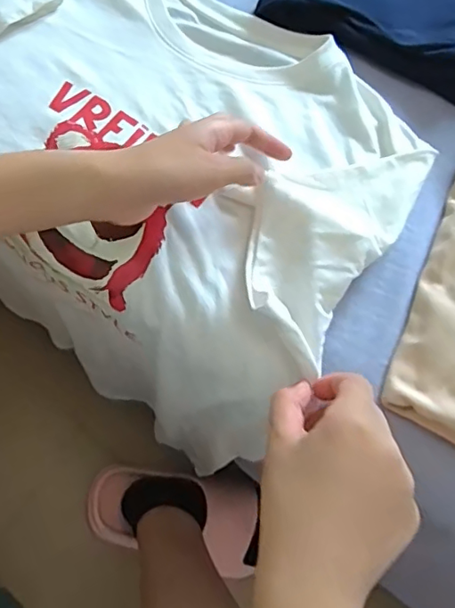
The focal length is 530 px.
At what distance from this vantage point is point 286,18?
0.454 m

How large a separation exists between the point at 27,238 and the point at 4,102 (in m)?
0.118

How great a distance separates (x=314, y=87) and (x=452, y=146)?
0.123 meters

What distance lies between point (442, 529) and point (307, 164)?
0.836 ft

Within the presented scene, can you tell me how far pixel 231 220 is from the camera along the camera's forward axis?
0.400m

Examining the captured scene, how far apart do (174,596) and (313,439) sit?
0.916 ft

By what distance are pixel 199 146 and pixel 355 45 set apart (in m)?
0.242

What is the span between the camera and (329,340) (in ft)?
1.276

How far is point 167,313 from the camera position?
0.389m

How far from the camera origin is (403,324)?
15.64 inches

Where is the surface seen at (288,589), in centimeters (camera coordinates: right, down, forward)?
(2.5, 12.5, 29.6)

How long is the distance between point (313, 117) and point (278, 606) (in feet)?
1.075

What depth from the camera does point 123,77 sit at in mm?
423

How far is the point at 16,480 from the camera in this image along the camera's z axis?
756 mm

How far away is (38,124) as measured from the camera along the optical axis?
39.5cm

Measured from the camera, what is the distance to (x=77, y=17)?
1.408 feet

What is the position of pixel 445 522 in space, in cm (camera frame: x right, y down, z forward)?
(13.2, 12.7, 40.1)

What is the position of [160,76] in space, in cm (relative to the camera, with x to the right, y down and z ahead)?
(-5.7, -19.6, 42.4)
